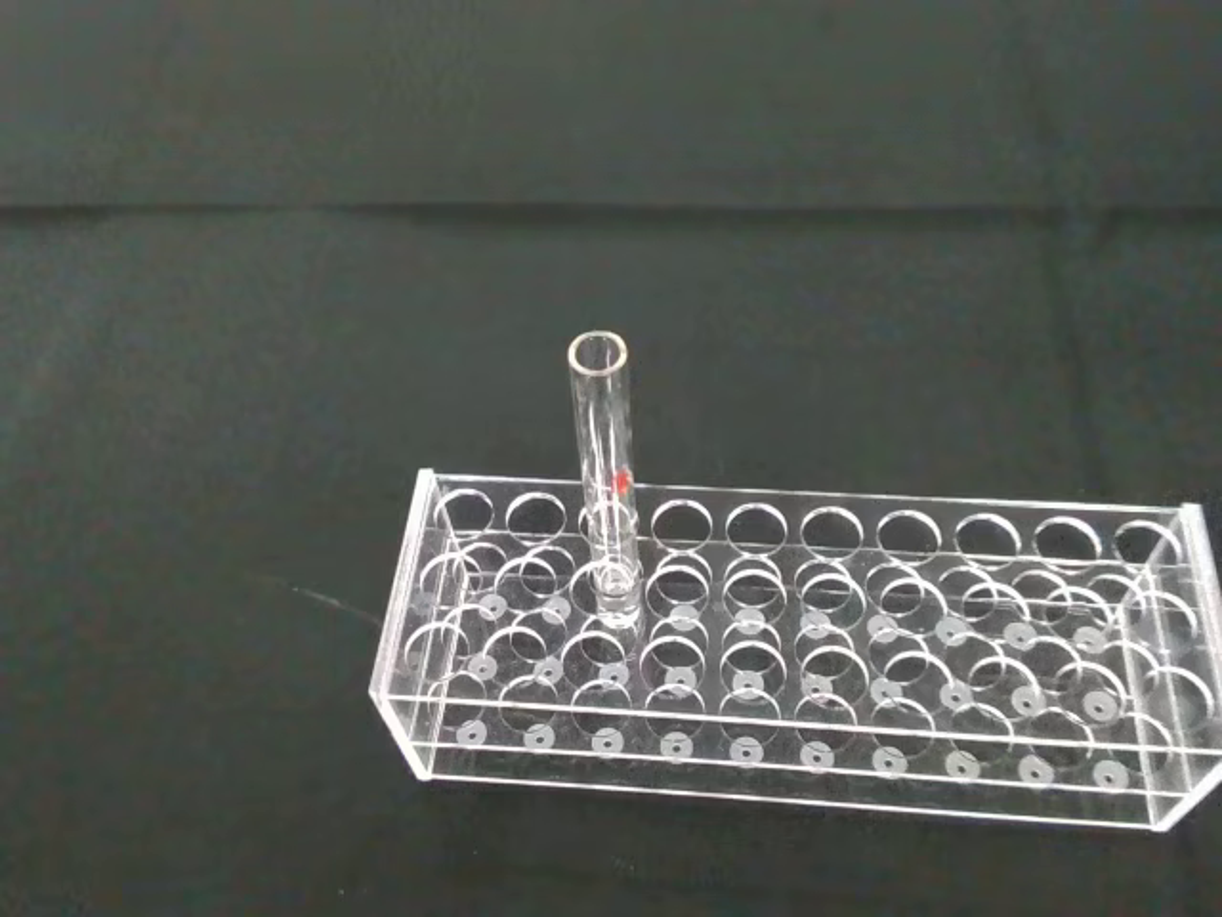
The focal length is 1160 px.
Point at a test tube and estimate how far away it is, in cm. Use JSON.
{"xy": [600, 352], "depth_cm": 32.3}
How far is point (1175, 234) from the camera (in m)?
0.536
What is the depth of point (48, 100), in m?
0.635
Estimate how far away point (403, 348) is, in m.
0.520
